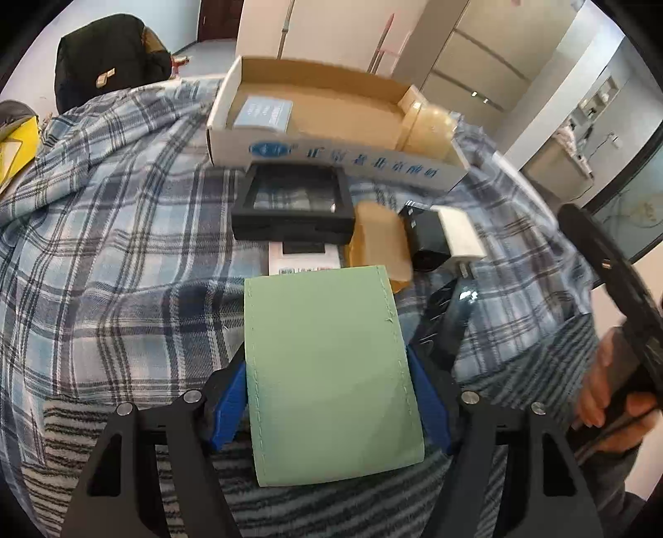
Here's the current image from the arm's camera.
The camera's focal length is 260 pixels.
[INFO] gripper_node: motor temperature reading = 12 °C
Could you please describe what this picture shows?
A gripper holds a pale green flat case above rumpled plaid and striped fabric, with an open cardboard box and several small items lying nearby and a hand visible at the right.
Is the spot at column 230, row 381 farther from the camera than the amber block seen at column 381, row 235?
No
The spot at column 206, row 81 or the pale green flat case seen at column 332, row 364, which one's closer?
Pretty sure it's the pale green flat case seen at column 332, row 364.
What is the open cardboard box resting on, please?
On the plaid fabric
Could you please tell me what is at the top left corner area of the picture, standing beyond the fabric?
It is a dark, rounded object that looks like a bag or backpack.
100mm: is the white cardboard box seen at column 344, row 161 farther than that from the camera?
Yes
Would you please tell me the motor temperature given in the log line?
12 °C
